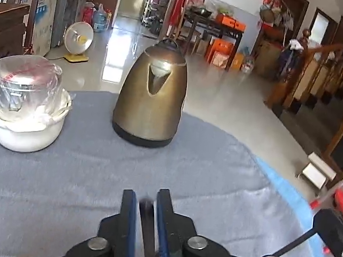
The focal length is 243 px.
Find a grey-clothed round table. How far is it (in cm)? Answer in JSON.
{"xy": [25, 199], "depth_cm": 34.6}
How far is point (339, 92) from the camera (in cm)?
259.2
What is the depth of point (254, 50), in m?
4.383
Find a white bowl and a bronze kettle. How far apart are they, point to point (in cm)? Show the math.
White bowl: pixel (25, 128), depth ≈ 36.9 cm
Bronze kettle: pixel (150, 96), depth ≈ 48.5 cm
Difference across the image ≈ 21.8 cm
Depth difference = 48.5 - 36.9 = 11.6 cm
Total distance = √(difference across the image² + depth difference²) = √(21.8² + 11.6²) = 24.7 cm
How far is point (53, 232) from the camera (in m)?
0.316
